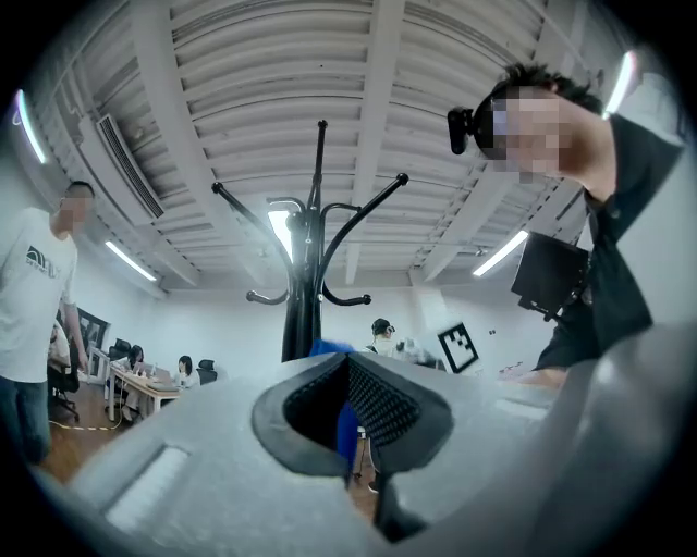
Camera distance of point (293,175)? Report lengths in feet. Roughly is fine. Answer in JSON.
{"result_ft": 5}
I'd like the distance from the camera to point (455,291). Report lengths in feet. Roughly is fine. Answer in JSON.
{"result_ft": 10}
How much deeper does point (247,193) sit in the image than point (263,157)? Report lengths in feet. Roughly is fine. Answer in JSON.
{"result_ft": 1}
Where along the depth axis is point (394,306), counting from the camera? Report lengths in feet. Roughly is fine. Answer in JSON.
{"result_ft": 10}
